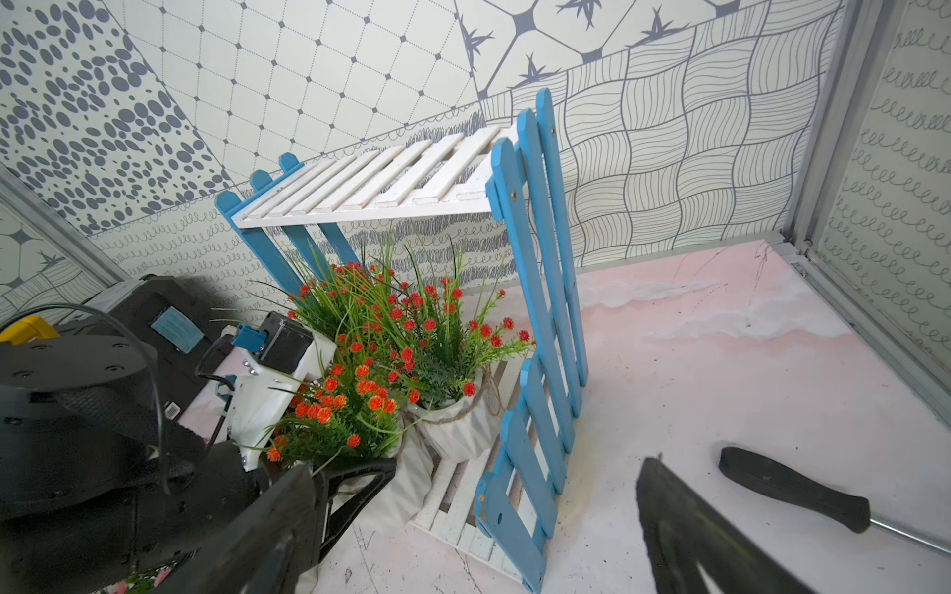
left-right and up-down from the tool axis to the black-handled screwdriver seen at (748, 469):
225 millimetres to the right; 154 millimetres down
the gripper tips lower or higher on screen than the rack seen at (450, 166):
lower
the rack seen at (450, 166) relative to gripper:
15 millimetres to the left; 58 millimetres up; 171 millimetres forward
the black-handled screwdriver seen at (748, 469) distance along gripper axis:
121 millimetres
